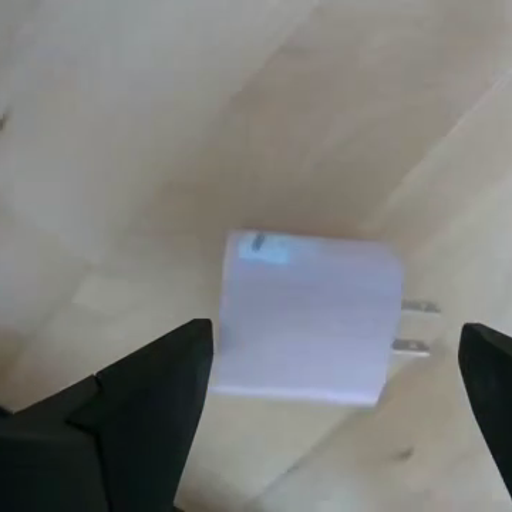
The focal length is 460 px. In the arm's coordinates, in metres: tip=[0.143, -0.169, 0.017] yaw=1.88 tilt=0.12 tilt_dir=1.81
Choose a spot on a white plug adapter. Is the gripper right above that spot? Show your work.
White plug adapter: at (309, 319)
Where the gripper would land: (324, 317)
Error right in the image: about -0.003 m
Error up in the image: about -0.001 m
Image right, in the arm's axes = (cos(yaw), sin(yaw)) = (cos(1.88), sin(1.88)) = (-0.304, 0.953)
Image up, in the arm's axes = (-sin(yaw), cos(yaw)) = (-0.953, -0.304)
Move = error right * image right + error up * image up = -0.003 * (-0.304, 0.953) + (-0.001) * (-0.953, -0.304) = (0.002, -0.003) m
New position = tip + move = (0.143, -0.169) + (0.002, -0.003) = (0.145, -0.172) m
Length of the move = sqrt(0.002^2 + (-0.003)^2) = 0.004 m
Lined up (within 0.02 m)? 0.004 < 0.02, so yes
